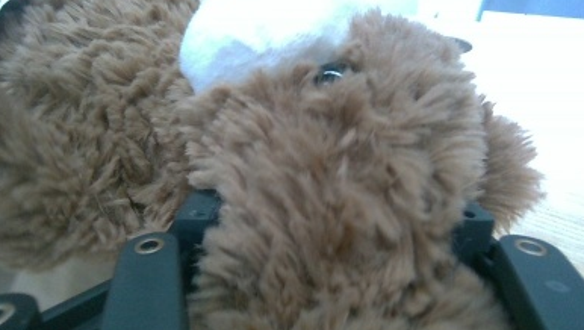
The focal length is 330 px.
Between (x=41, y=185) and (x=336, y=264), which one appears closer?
(x=336, y=264)

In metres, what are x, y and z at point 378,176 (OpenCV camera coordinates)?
(0.019, 0.003, 0.073)

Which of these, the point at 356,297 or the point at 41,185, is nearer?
the point at 356,297

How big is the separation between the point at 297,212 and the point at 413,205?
0.025m

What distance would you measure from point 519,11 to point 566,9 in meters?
0.168

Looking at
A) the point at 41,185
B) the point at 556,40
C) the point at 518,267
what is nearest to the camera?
the point at 518,267

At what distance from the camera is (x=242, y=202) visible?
0.247 ft

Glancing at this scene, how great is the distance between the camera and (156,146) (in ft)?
0.340

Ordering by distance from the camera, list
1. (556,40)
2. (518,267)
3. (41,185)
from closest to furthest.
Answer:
(518,267) → (41,185) → (556,40)

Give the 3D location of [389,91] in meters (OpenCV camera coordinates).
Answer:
(0.024, -0.018, 0.080)

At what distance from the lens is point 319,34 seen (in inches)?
3.35

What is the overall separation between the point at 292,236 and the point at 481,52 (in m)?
0.340

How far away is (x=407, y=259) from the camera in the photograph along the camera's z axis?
6.9cm

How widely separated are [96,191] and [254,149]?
0.061 meters

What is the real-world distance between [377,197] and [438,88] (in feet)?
0.103

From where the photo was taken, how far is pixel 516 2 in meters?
1.489

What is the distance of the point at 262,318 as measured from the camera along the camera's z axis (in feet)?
0.222

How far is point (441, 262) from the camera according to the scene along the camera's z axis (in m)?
0.071

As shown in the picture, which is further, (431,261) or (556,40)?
(556,40)

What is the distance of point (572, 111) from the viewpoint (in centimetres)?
23.9

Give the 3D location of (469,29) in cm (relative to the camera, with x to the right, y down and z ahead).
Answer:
(20.2, -15.4, 37.3)

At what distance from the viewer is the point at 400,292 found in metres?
0.067
